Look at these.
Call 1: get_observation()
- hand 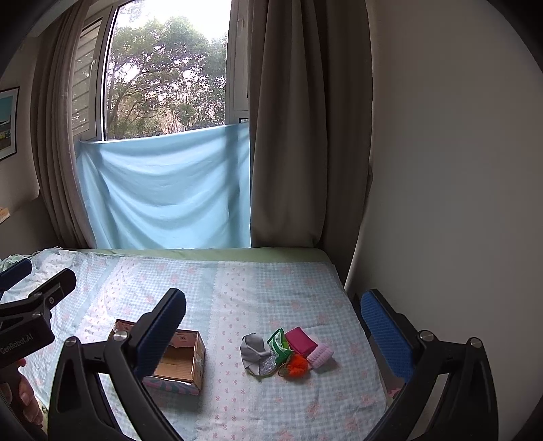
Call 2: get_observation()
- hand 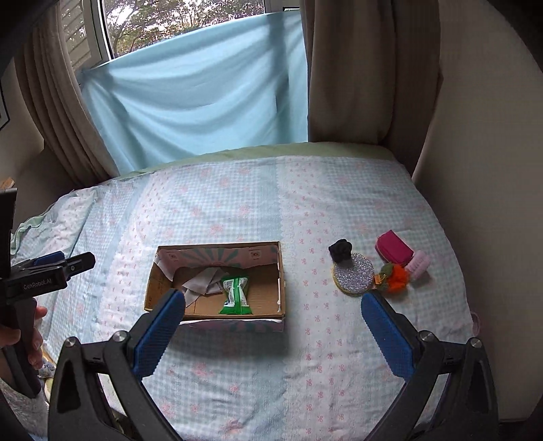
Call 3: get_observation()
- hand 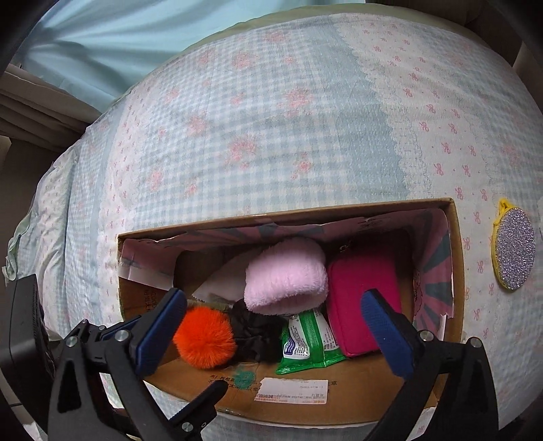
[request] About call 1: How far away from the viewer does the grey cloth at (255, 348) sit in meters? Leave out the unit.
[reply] 0.551
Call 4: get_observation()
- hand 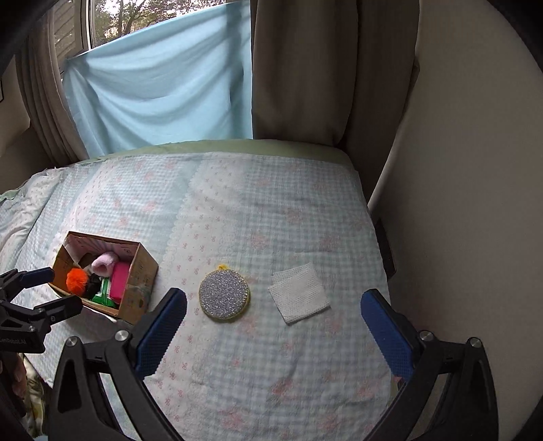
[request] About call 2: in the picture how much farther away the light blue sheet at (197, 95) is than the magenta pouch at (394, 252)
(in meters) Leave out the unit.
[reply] 0.353
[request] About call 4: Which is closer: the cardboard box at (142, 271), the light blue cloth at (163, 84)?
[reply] cardboard box
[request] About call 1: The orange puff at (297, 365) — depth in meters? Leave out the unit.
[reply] 0.493
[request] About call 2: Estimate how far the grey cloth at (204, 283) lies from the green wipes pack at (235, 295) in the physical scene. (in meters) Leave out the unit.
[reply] 0.101
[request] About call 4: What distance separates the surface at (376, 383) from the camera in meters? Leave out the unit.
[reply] 0.285
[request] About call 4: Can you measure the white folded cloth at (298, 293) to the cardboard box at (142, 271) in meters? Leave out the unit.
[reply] 0.334
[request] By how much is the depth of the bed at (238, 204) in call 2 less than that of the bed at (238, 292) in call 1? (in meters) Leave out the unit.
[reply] 0.137
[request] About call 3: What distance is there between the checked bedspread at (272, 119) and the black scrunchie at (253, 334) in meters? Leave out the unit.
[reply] 0.266
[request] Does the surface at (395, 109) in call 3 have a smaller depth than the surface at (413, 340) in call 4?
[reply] no
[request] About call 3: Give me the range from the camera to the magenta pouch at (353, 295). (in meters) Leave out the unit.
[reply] 0.161
